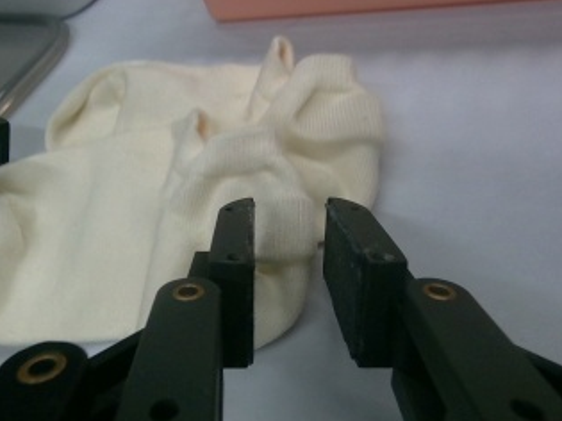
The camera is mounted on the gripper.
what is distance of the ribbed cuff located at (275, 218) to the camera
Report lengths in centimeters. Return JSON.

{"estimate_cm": 9.6}

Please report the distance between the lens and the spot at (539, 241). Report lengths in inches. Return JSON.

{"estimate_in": 4.3}

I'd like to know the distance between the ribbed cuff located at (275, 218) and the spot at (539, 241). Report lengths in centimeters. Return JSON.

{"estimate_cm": 7.3}

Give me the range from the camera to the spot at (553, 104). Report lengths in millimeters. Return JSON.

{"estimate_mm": 131}

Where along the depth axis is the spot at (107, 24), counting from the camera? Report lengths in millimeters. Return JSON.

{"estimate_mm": 237}

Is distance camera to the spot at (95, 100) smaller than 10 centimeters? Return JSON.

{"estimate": false}

